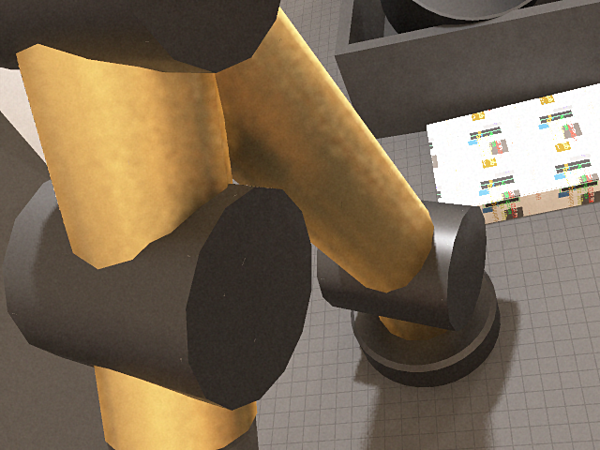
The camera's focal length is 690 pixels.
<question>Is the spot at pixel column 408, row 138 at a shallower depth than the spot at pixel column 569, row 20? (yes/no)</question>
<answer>no</answer>
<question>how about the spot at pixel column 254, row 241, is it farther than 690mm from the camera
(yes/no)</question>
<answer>no</answer>
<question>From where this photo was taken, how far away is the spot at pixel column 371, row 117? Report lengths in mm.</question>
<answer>744</answer>
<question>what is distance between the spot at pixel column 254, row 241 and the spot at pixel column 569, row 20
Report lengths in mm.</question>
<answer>473</answer>
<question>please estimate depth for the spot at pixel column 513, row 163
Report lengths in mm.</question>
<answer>643</answer>
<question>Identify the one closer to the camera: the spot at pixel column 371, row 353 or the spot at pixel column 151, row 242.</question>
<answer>spot at pixel column 151, row 242</answer>
